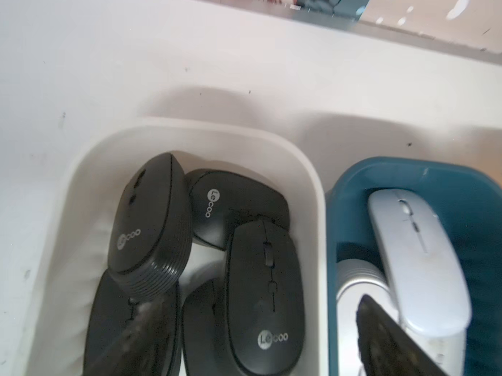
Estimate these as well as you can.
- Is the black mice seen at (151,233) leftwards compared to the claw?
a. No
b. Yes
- b
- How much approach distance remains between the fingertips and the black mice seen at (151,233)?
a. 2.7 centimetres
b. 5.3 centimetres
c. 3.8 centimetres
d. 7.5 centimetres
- b
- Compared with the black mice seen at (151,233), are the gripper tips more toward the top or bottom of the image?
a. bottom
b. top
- a
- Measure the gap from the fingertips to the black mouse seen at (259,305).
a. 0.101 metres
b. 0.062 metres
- b
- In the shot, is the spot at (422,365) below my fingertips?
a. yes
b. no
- a
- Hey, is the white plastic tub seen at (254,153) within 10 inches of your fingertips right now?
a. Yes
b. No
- a
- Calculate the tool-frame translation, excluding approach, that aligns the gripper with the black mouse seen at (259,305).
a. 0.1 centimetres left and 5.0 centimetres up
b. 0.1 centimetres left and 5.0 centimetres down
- b
